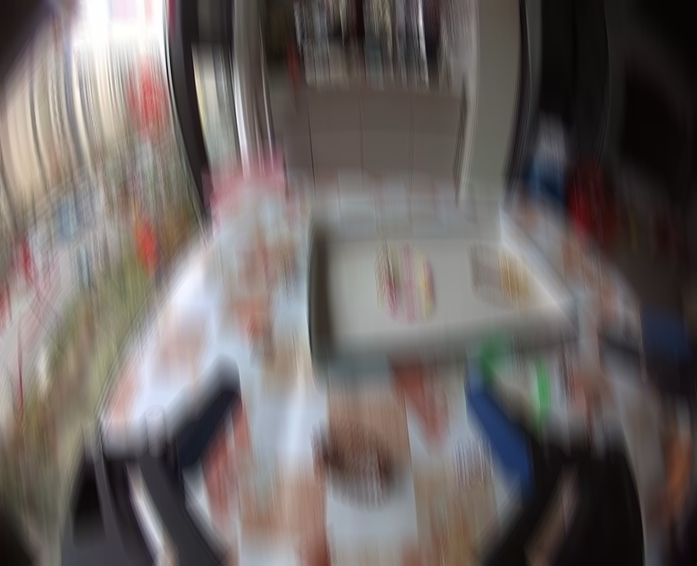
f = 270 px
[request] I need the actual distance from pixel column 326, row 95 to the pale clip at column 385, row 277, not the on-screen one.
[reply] ~135.7 centimeters
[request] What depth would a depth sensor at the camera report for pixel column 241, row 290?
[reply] Its depth is about 29.7 centimeters.
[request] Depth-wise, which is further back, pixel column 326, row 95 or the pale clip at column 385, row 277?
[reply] That's pixel column 326, row 95.
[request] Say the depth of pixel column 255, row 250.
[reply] I'd say 35.8 centimeters.
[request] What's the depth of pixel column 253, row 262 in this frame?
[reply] Roughly 33.6 centimeters from the viewpoint.
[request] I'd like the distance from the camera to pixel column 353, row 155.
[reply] I'd estimate 139.9 centimeters.
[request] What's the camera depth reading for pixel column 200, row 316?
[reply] Roughly 26.5 centimeters.
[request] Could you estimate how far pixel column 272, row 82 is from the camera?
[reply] The depth is 104.2 centimeters.
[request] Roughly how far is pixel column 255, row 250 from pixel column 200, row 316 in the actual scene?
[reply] Approximately 13.2 centimeters.
